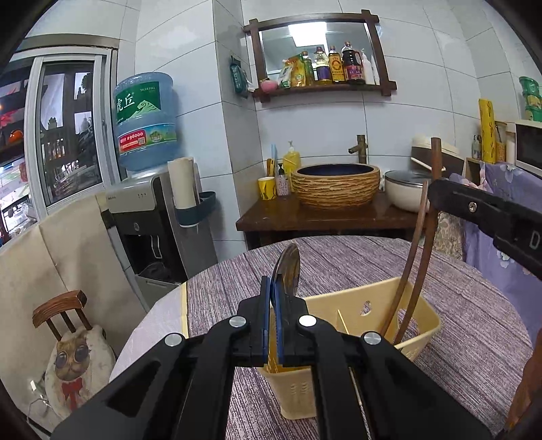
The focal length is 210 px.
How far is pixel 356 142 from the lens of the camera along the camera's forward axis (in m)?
0.97

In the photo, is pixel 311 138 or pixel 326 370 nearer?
pixel 326 370

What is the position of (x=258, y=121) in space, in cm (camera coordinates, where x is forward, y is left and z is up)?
(105.4, 7.2, 59.1)

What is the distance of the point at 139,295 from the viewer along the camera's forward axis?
0.83m

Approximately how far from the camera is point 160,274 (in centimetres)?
78.8

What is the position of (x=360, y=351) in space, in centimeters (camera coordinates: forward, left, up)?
(6.2, -3.3, -4.6)

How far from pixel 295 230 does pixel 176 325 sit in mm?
548

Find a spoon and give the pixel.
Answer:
(288, 268)

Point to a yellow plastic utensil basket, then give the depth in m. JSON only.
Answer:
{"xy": [372, 311], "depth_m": 0.177}

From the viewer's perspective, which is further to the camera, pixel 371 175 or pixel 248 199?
pixel 248 199

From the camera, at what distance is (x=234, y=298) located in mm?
394

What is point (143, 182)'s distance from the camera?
0.57 metres

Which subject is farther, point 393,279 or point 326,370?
point 393,279

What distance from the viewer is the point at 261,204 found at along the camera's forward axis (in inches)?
38.32

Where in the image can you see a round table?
(457,304)

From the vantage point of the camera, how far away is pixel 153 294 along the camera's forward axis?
0.80 m

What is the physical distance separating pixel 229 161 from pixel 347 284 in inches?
24.68

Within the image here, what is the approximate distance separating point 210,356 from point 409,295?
177 millimetres

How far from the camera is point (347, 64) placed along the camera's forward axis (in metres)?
0.72

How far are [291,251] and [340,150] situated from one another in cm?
103.0
